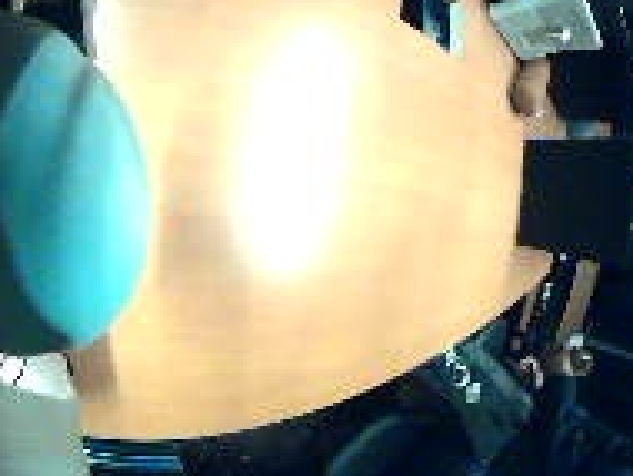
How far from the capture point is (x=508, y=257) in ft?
1.683

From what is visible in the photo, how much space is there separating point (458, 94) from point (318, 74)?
0.845 feet

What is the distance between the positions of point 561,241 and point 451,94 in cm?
43.4

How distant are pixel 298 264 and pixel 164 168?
161 millimetres

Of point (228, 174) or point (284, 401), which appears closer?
point (228, 174)

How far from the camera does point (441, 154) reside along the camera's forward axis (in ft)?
1.094

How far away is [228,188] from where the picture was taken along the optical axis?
0.727 ft

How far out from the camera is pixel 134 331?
209 mm

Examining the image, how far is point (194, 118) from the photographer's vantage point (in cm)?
19.3

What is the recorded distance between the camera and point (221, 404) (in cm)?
26.7

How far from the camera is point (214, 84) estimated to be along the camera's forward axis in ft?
0.630

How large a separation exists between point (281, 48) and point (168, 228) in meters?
0.204

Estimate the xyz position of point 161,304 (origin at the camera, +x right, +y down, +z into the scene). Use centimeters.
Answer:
(-14.8, 6.6, 21.7)

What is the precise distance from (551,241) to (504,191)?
0.588 ft

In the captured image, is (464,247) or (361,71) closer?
(361,71)

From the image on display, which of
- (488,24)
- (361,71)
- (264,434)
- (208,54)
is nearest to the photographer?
(208,54)

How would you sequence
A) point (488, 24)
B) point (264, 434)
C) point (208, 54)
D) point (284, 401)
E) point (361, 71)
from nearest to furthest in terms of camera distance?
point (208, 54) → point (361, 71) → point (284, 401) → point (488, 24) → point (264, 434)

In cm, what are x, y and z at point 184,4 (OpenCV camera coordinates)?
(-13.0, -21.1, 15.5)

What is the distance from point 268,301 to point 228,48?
256mm

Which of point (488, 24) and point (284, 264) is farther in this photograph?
point (488, 24)

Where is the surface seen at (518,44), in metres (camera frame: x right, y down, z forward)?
(0.470, -0.447, 0.359)

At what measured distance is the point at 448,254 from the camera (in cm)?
38.7

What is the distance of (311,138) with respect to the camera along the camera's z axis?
0.799 feet
